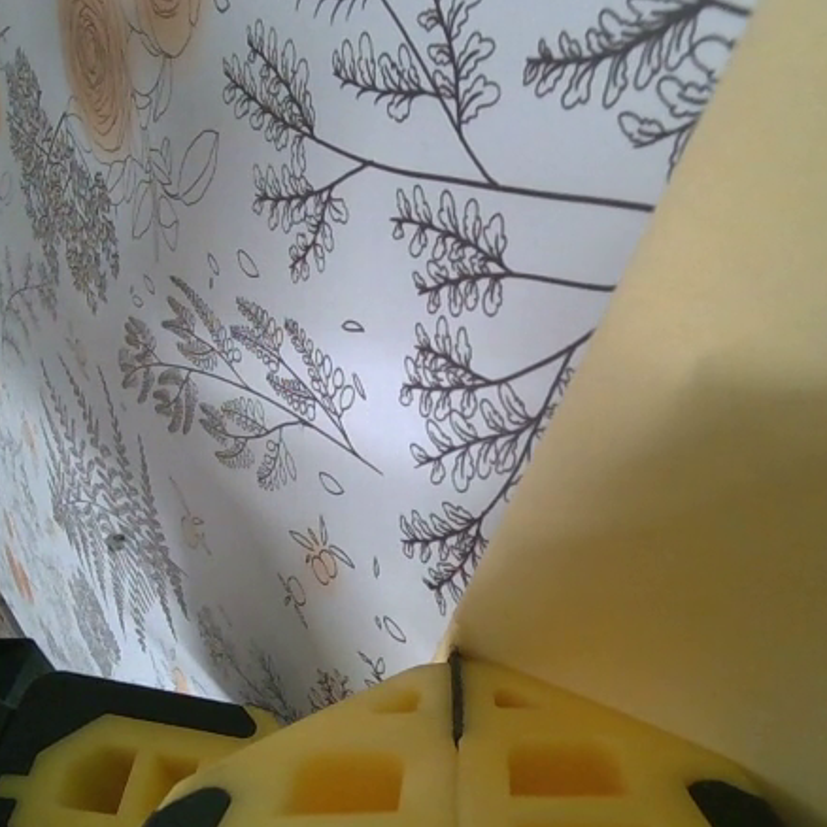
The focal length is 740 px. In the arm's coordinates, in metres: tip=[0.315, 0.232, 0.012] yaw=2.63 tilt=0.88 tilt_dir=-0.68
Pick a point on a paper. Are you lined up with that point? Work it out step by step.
Paper: at (784, 401)
Spot straight below the gripper: (478, 688)
Gap right in the picture ≈ 0.036 m
Gap up in the picture ≈ 0.046 m
Picture right, in the arm's axes = (cos(yaw), sin(yaw)) = (cos(2.63), sin(2.63)) = (-0.872, 0.490)
Picture up, in the arm's axes = (-sin(yaw), cos(yaw)) = (-0.490, -0.872)
Move = gap right × picture right + gap up × picture up = 0.036 × (-0.872, 0.490) + 0.046 × (-0.490, -0.872) = (-0.054, -0.022) m
Goal = tip + move = (0.315, 0.232) + (-0.054, -0.022) = (0.261, 0.210) m
Distance to move = √((-0.054)² + (-0.022)²) = 0.058 m
Lined up (within 0.02 m)? 0.058 ≥ 0.02, so no
